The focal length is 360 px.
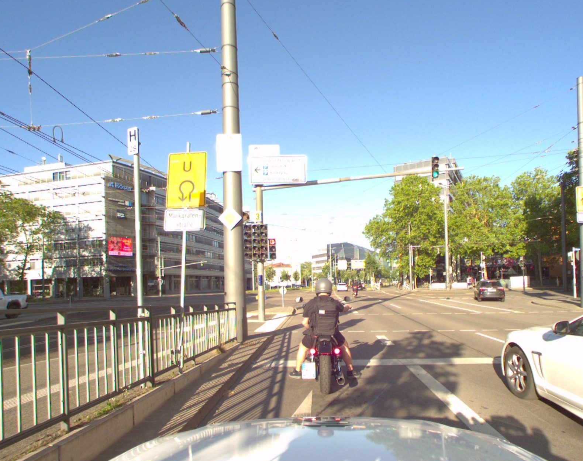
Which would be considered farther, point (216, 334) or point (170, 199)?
point (216, 334)

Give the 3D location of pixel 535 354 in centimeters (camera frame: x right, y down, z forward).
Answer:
(289, 143, 387)

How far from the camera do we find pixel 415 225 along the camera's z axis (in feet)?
201

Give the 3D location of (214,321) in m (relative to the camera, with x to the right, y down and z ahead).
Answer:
(-1.47, 1.73, 6.80)

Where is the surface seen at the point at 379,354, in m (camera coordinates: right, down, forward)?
(1.87, 2.58, 7.22)

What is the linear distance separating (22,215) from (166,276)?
30000mm

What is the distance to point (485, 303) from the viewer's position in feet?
70.5

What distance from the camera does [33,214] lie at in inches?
2260

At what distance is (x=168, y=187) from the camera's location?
5759 mm

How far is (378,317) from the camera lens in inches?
586

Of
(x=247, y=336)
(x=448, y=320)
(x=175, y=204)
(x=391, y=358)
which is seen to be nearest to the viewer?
(x=175, y=204)

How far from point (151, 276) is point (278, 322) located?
69.3 meters

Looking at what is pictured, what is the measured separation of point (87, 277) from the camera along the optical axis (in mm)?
68344

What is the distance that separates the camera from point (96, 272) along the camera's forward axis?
221ft

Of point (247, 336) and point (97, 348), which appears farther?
point (247, 336)

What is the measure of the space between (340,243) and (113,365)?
33708 millimetres

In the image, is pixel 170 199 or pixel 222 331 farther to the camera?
pixel 222 331

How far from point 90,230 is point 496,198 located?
74013 mm

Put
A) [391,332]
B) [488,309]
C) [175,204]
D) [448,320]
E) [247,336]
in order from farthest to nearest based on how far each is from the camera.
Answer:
1. [488,309]
2. [448,320]
3. [391,332]
4. [247,336]
5. [175,204]

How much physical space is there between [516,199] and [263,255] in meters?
64.6

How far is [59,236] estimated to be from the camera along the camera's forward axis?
70.9 metres

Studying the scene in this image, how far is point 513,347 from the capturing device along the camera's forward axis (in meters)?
4.38

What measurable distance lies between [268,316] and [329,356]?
1188 centimetres
